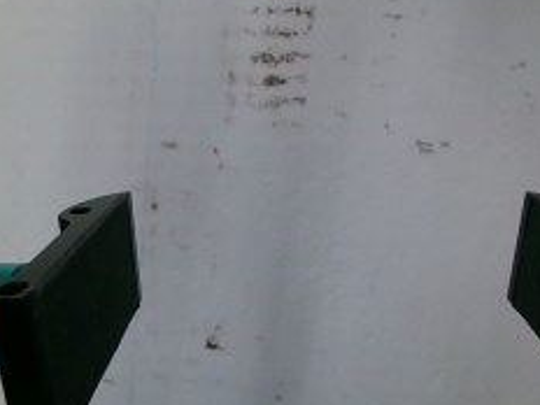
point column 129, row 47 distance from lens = 10 inches
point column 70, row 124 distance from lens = 10 inches
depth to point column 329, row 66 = 10 inches
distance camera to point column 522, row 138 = 9 inches
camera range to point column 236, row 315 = 10 inches
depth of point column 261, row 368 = 10 inches
